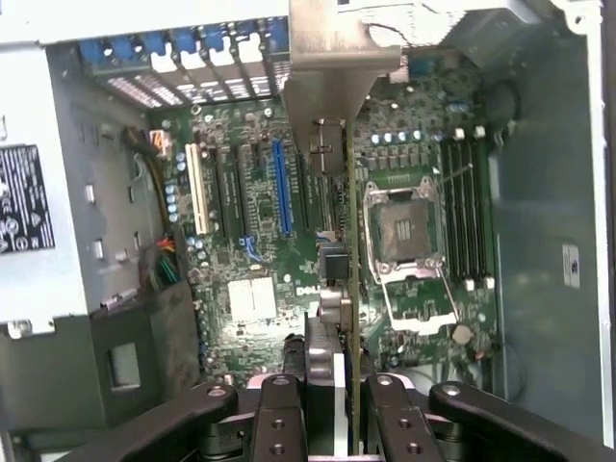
Camera-to-pixel (167,54) range, in mm? No need to be exact. -> approximately 258 millimetres
From the camera, how far is the gpu at pixel (332,203), in mm? No need to be exact. -> approximately 375 millimetres
How far from the empty processor socket at pixel (403,232) is pixel (409,303), in mm? No need to be exact. -> approximately 73 millimetres
What's the length of the vector from the gpu at pixel (332,203) to pixel (182,239), in mm? No need to be exact. -> approximately 150 millimetres
